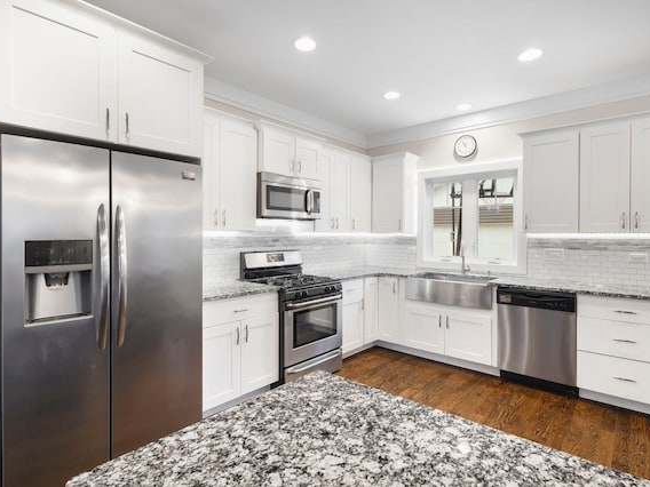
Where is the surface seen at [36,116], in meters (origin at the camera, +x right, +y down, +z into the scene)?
(-1.34, -0.59, 1.77)

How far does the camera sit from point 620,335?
2.82m

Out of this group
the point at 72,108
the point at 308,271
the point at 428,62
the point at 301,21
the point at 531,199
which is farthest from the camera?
the point at 308,271

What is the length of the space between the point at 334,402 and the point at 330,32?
7.74 feet

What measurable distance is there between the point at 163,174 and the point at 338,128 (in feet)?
9.38

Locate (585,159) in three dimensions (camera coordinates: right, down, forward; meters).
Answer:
(2.26, -0.73, 3.18)

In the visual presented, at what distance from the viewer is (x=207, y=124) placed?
9.78ft

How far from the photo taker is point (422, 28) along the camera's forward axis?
2409mm

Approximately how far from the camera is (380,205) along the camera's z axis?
15.2 feet

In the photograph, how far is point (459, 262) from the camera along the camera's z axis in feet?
14.1

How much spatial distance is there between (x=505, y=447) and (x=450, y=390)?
2.76 metres

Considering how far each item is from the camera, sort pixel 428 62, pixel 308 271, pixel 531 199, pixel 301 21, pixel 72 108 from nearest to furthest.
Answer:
pixel 72 108, pixel 301 21, pixel 428 62, pixel 531 199, pixel 308 271

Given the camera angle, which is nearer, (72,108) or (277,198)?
(72,108)

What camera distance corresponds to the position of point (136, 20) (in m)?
2.39

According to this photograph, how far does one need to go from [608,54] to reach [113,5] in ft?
11.0

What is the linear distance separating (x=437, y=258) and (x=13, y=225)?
3.98m

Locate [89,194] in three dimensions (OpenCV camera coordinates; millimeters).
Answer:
(-1155, -239, 1868)

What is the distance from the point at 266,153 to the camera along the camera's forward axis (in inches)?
134

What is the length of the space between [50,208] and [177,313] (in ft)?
2.73

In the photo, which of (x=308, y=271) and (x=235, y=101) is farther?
(x=308, y=271)

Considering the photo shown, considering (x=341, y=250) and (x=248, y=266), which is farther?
(x=341, y=250)

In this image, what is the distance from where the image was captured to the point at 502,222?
4.08 metres

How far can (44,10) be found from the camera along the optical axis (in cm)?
179
